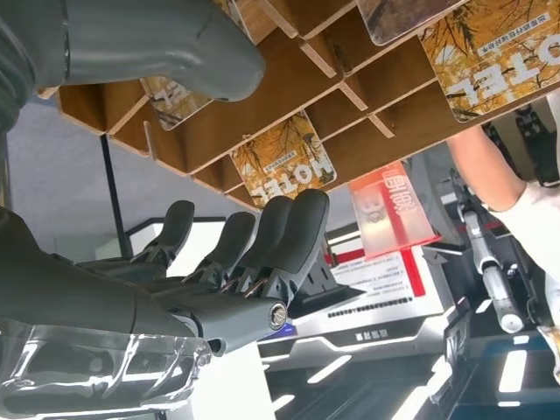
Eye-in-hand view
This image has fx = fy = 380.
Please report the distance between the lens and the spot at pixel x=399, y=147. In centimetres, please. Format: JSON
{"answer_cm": 20.1}

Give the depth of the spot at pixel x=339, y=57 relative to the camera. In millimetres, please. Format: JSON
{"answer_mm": 168}

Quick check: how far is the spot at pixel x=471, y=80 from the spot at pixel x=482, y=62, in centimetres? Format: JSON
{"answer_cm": 0.7}

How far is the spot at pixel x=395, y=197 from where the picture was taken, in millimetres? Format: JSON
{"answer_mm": 451}

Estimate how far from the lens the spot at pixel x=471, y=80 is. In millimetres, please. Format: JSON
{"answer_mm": 159}

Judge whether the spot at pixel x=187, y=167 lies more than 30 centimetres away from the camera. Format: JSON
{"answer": false}

